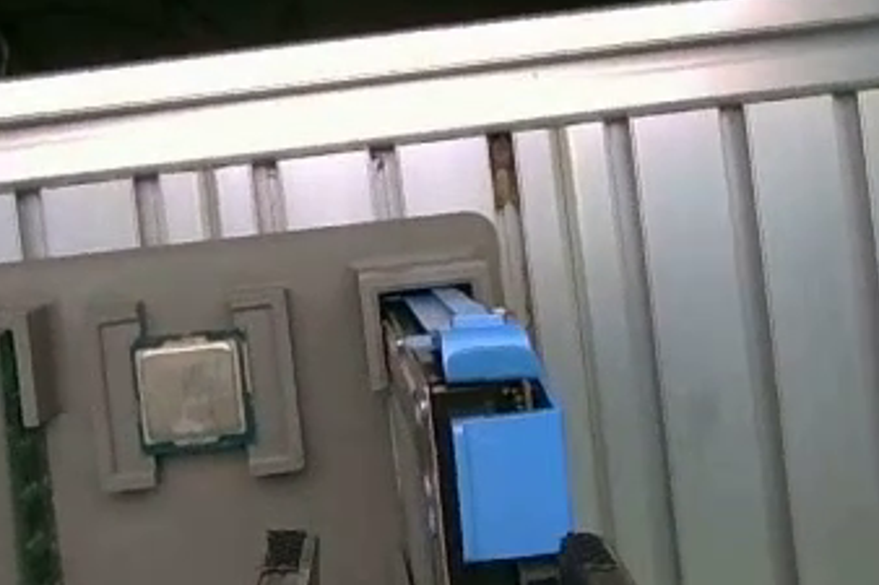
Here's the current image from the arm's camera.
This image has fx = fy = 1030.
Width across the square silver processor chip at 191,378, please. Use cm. 3.4 cm
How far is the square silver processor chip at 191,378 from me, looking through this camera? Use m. 0.324 m
